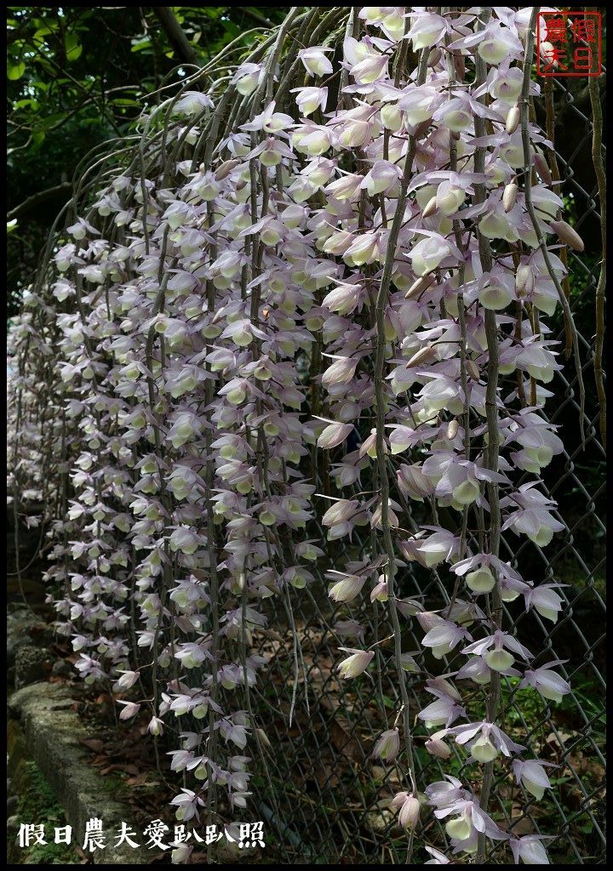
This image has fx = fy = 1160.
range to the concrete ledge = 1.38m
